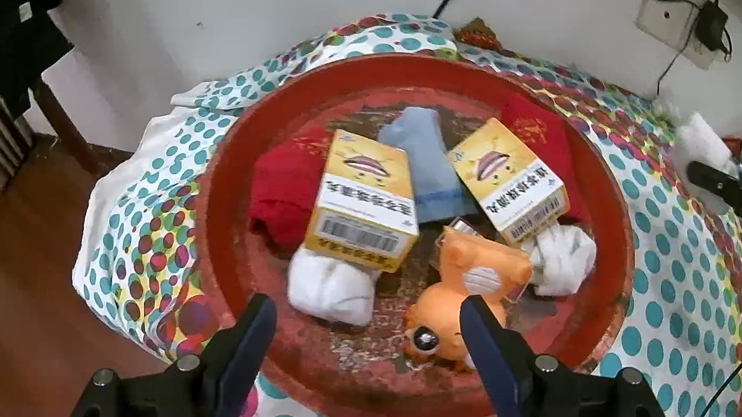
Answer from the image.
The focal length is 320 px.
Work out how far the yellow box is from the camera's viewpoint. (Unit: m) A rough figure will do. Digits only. 0.15
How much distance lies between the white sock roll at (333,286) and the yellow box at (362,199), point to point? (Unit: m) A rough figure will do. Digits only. 0.04
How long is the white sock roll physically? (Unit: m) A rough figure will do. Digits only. 0.05
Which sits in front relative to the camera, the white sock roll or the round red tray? white sock roll
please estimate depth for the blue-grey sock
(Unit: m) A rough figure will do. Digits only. 0.21
